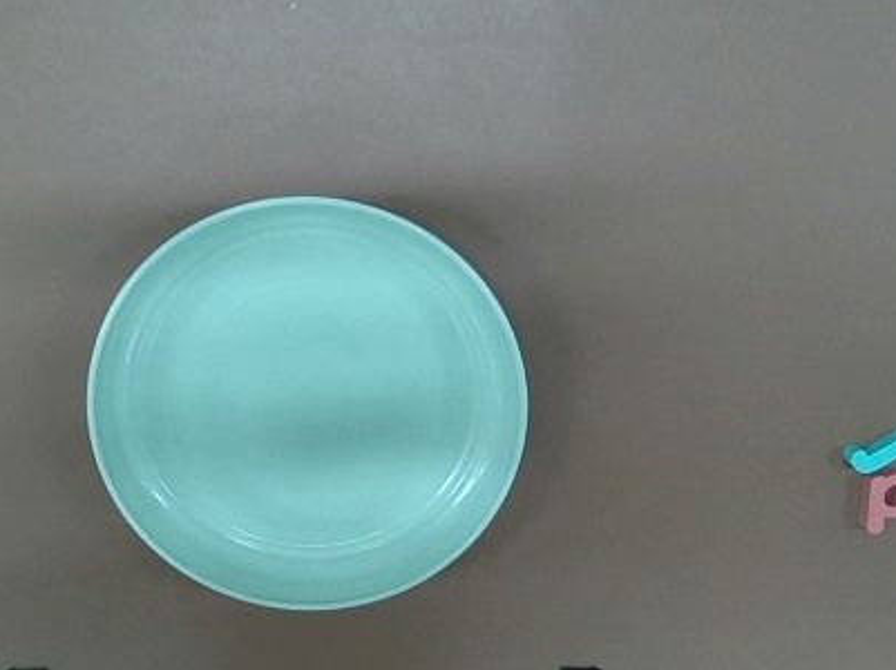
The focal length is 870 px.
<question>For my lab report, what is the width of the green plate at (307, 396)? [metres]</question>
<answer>About 0.196 metres</answer>
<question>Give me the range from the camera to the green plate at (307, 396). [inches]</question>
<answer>About 16.1 inches</answer>
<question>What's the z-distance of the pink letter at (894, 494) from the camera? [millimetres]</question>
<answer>About 432 millimetres</answer>
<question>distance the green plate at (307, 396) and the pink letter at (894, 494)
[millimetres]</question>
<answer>About 299 millimetres</answer>
